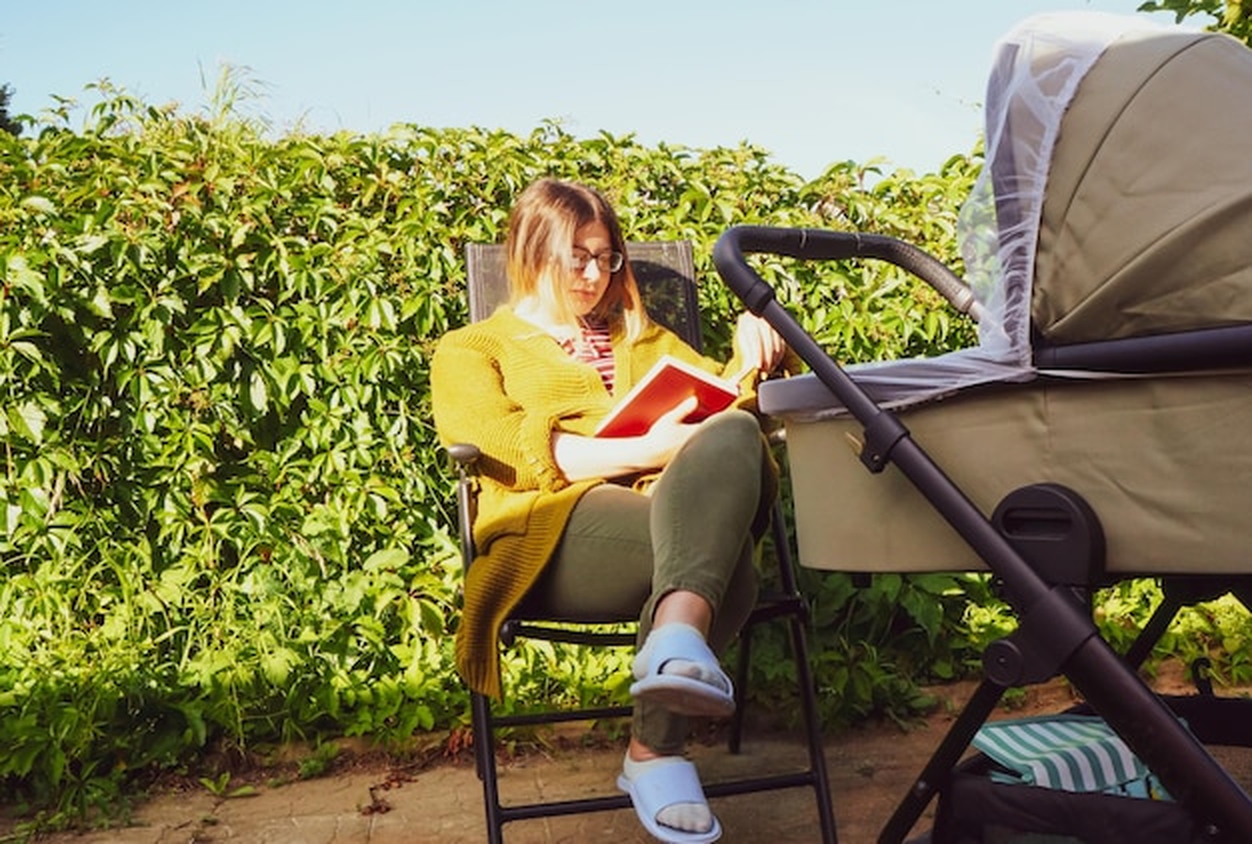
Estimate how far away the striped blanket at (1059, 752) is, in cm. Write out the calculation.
Endpoints: (972, 740), (1170, 799)
True size ≈ 29.3 cm
Size in the image = sqrt((1170 - 972)^2 + (799 - 740)^2) = 207 px
Focal length ≈ 1260 px
Depth = focal length * true size / size in the image = 1260 * 29.3 / 207 = 178.3 cm
